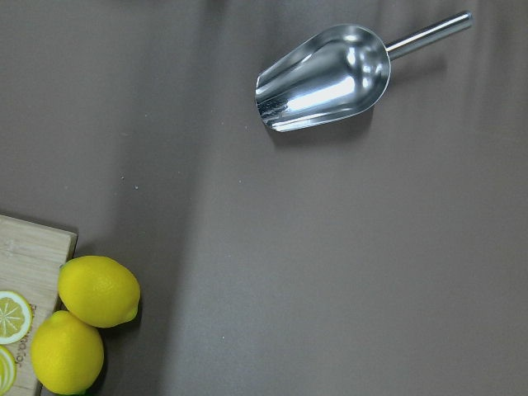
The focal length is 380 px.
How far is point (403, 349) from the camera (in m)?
0.447
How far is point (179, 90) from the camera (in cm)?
44.1
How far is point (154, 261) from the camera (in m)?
0.439
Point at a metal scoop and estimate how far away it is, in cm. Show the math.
Pixel: (334, 76)
Edge pixels: (345, 24), (380, 95)
Apparent size = √((380 - 345)² + (95 - 24)²) = 79 px
Real size ≈ 8.4 cm
Depth = focal length × real size / apparent size = 380 × 8.4 / 79 = 40.4 cm
